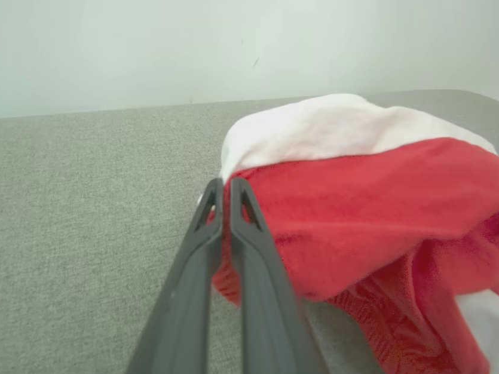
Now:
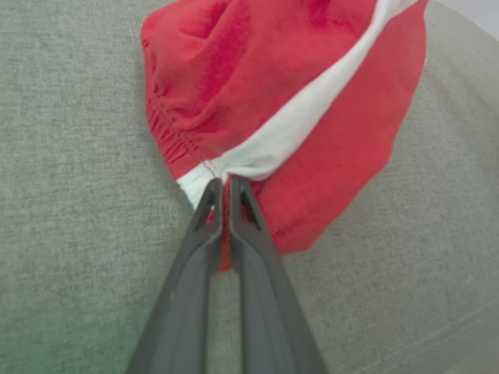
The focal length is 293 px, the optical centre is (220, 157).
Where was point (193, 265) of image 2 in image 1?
on the gripper
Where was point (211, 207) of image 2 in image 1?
on the gripper
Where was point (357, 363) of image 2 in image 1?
out of view
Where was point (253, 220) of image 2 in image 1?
on the gripper
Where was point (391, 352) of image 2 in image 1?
out of view
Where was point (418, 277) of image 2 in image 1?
out of view
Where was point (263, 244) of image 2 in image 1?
on the gripper
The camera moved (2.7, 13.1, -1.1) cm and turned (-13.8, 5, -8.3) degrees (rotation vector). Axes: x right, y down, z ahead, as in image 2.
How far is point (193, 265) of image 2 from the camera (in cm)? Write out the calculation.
Same point in image 1: it moves with the camera, so can't triangulate
Depth ≈ 6.9 cm
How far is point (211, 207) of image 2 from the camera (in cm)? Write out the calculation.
Same point in image 1: it moves with the camera, so can't triangulate
Depth ≈ 9.1 cm
